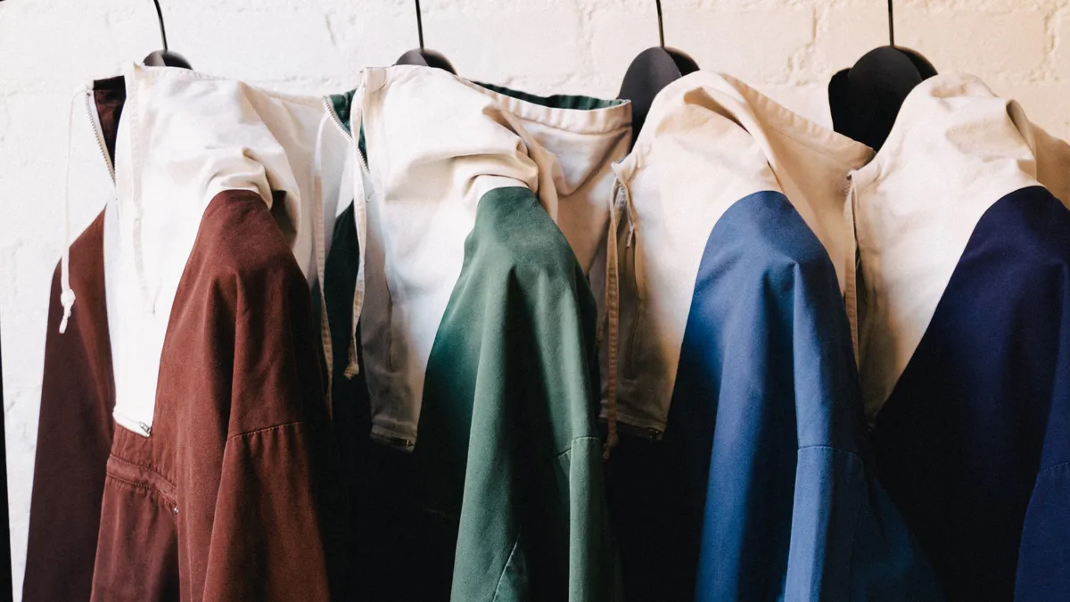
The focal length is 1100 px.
[request] Is the hooded jacket at column 481, row 332 at a shallower depth than the white drawstring cord at column 321, row 255? Reply YES or NO.
[reply] YES
[request] If I'm looking through this camera, how far away is the sleeve at column 272, row 520?
[reply] 96.2 cm
[request] Which object has the greater depth, point column 931, row 416 or point column 512, row 11?
[reply] point column 512, row 11
[request] What is the Euclidean distance between the hooded jacket at column 481, row 332 and point column 186, row 6?
[reply] 98.5 cm
[request] What's the depth of point column 724, row 280 in this frame?
[reply] 102.1 cm
[request] Please give distance of the sleeve at column 272, row 520 from the white drawstring cord at column 321, row 255.
[reply] 36.0 cm
[request] From where this photo was taken, how far away is point column 186, row 6?
[reply] 172.9 cm
